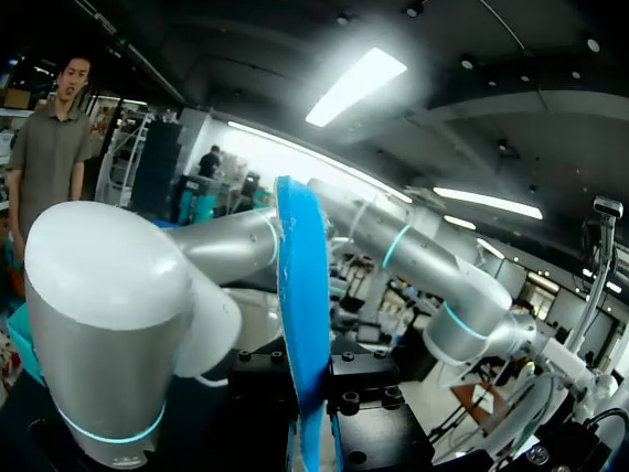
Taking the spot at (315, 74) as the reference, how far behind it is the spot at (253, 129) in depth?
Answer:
The gap is 1.94 metres.
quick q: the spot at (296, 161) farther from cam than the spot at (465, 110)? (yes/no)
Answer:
yes
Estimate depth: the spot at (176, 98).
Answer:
Maybe 3.80 metres.
